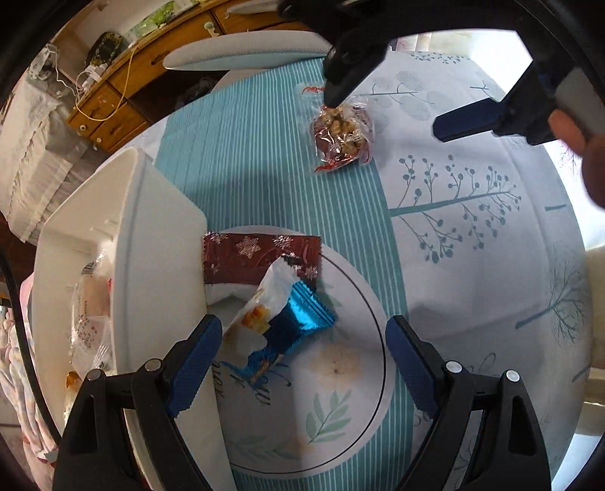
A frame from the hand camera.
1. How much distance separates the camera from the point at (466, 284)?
0.125 metres.
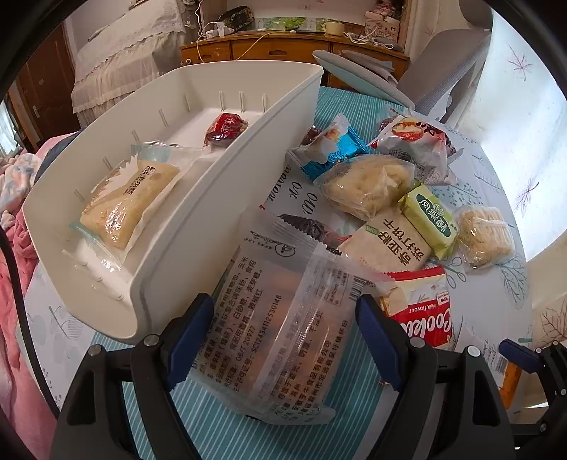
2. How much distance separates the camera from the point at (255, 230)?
0.124 metres.
